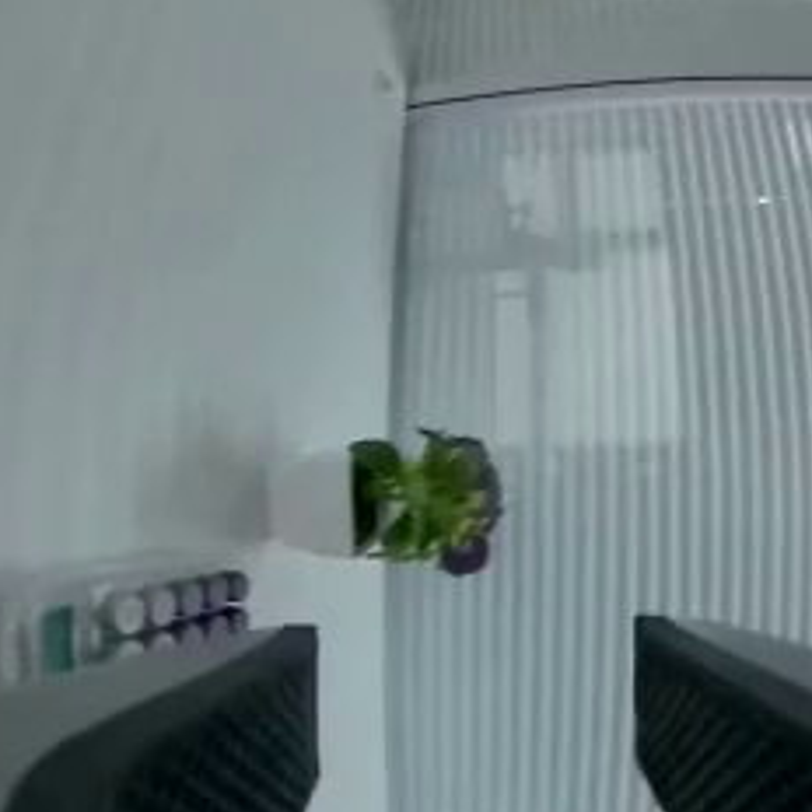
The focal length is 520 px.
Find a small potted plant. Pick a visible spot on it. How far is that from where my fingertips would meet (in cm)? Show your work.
Where the fingertips would meet: at (517, 618), depth ≈ 11.0 cm
Small potted plant: at (428, 505), depth ≈ 32.2 cm
Forward = object depth - fingertip depth = 32.2 - 11.0 = 21.2 cm
Right of the fingertips ≈ -4.1 cm
Down from the fingertips ≈ 2.7 cm
Distance = √(forward² + right² + down²) = √(21.2² + (-4.1)² + 2.7²) = 21.8 cm
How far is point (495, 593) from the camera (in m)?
0.535
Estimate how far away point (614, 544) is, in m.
0.520
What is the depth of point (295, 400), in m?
0.400
